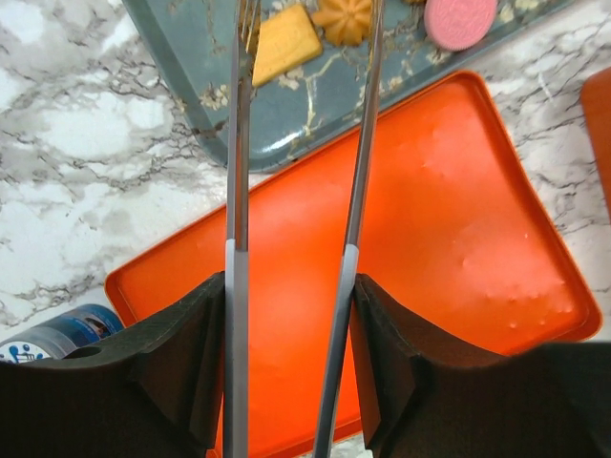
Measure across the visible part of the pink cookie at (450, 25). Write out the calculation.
Physical size ≈ 4.3 cm
Endpoints: (425, 25), (491, 25)
Size in pixels = 491 − 425 = 66 px
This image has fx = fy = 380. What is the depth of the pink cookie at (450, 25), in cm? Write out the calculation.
Depth = focal length × physical size / size in pixels = 380 × 4.3 / 66 = 24.8 cm
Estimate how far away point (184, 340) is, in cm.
8.9
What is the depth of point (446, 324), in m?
0.278
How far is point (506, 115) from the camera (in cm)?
25.3
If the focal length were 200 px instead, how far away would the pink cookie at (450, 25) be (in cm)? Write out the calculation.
Depth = focal length × physical size / size in pixels = 200 × 4.3 / 66 = 13.0 cm
